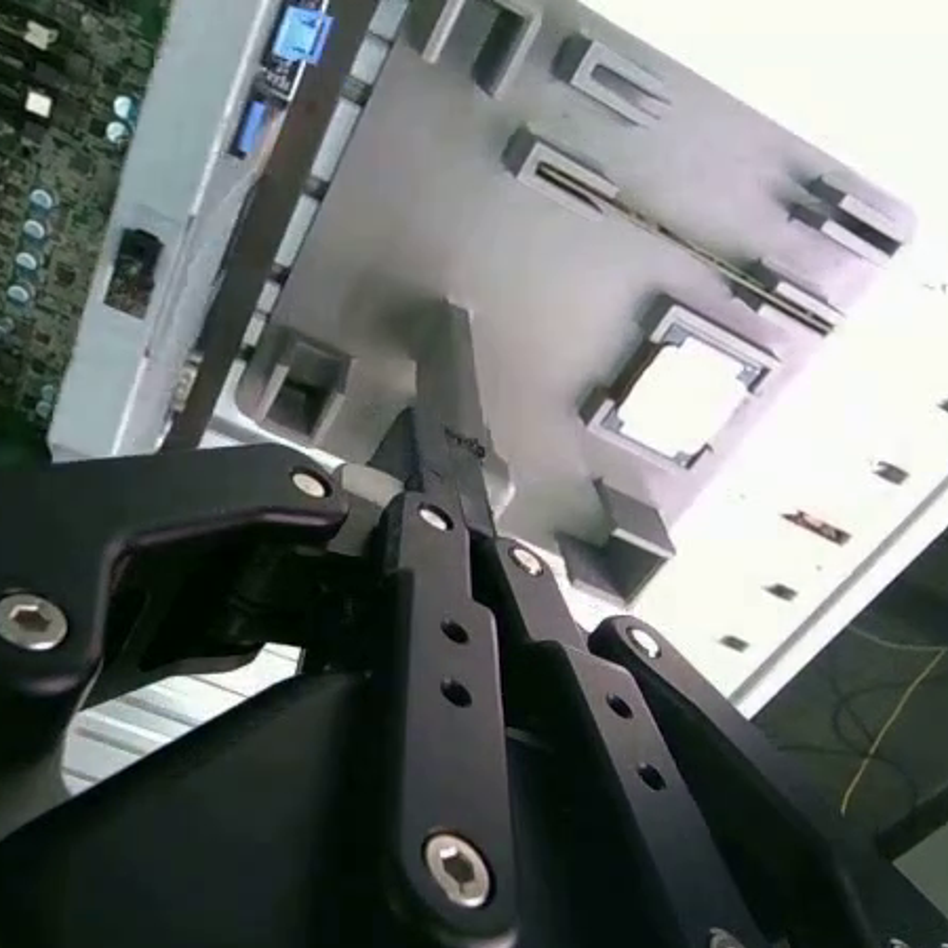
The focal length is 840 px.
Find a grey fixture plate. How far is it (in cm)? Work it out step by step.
Location: (426, 220)
Edge pixels: (341, 160), (760, 412)
Size in pixels = √((760 − 341)² + (412 − 160)²) = 489 px
True size ≈ 21.3 cm
Depth = focal length × true size / size in pixels = 840 × 21.3 / 489 = 36.6 cm
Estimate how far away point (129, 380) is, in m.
0.20
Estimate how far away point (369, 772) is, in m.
0.08
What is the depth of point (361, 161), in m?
0.33
